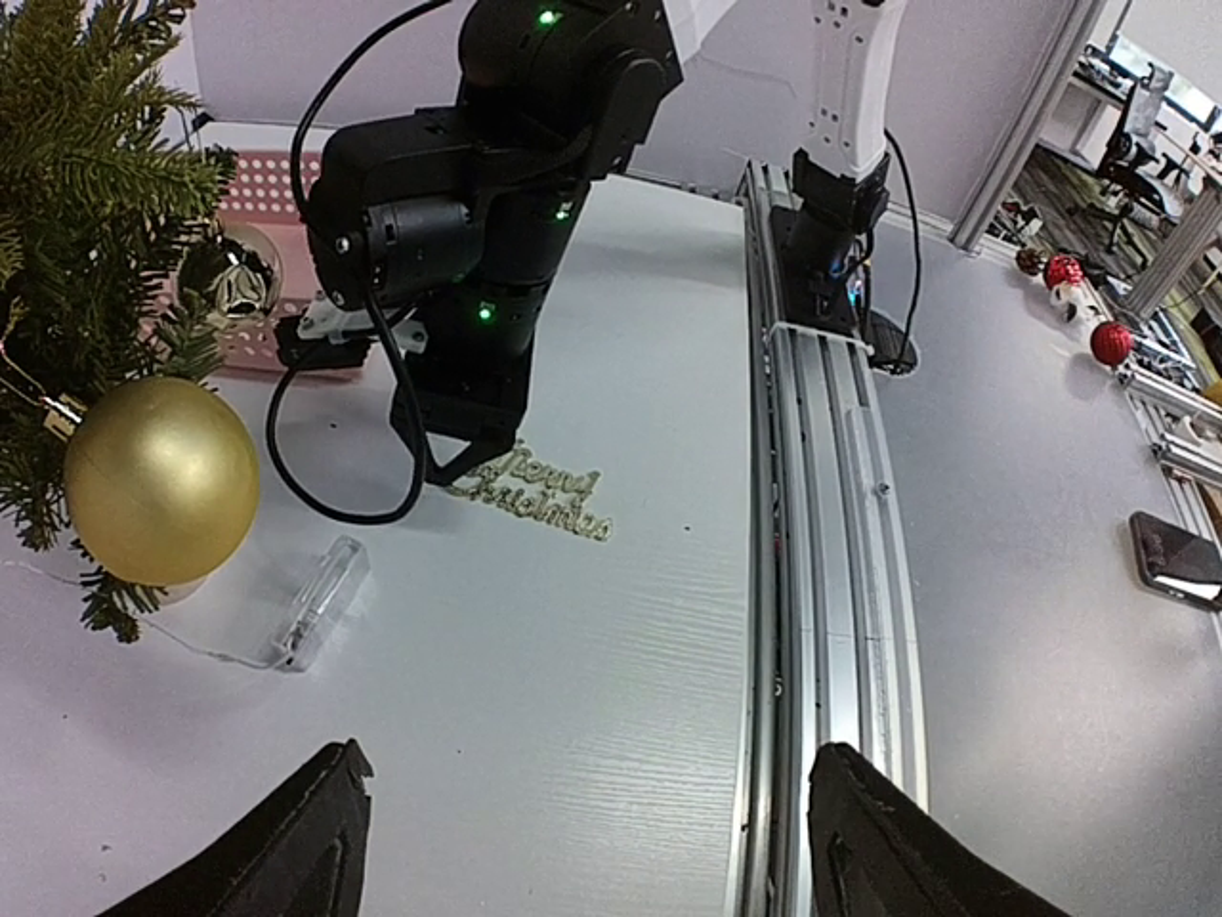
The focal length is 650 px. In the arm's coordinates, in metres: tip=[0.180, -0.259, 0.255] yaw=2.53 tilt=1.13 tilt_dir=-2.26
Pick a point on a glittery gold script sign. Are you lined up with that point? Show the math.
Glittery gold script sign: pixel (535, 493)
Spot straight below the gripper: (520, 860)
Error right in the image ~ -0.002 m
Error up in the image ~ 0.229 m
Image right, in the arm's axes = (cos(yaw), sin(yaw)) = (cos(2.53), sin(2.53)) = (-0.819, 0.574)
Image up, in the arm's axes = (-sin(yaw), cos(yaw)) = (-0.574, -0.819)
Move = error right * image right + error up * image up = -0.002 * (-0.819, 0.574) + 0.229 * (-0.574, -0.819) = (-0.130, -0.189) m
New position = tip + move = (0.180, -0.259) + (-0.130, -0.189) = (0.050, -0.448) m
Length of the move = sqrt((-0.130)**2 + (-0.189)**2) = 0.229 m
Lined up (within 0.02 m)? 0.229 >= 0.02, so no
